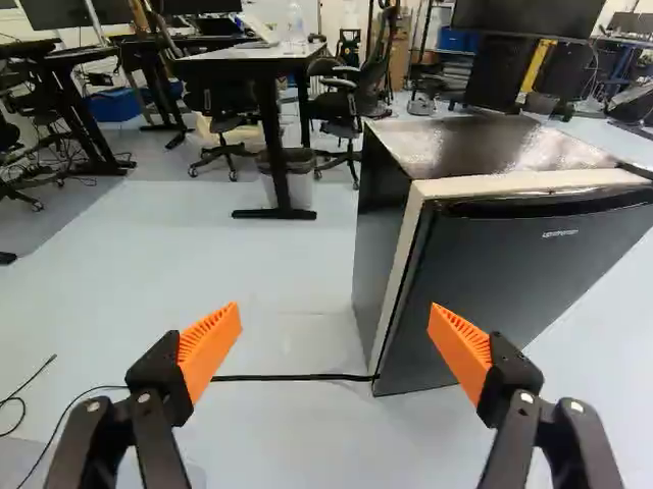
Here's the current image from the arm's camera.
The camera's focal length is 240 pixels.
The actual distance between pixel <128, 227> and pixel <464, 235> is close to 204 centimeters.
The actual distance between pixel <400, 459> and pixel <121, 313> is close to 133 centimeters.
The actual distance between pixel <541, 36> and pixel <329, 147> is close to 293 centimeters.
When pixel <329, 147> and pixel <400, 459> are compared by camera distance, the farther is pixel <329, 147>.
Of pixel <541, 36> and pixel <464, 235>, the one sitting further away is pixel <541, 36>.
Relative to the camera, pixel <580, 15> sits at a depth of 252 centimeters.
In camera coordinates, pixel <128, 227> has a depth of 163 centimeters.
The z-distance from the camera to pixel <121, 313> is 114 centimeters.
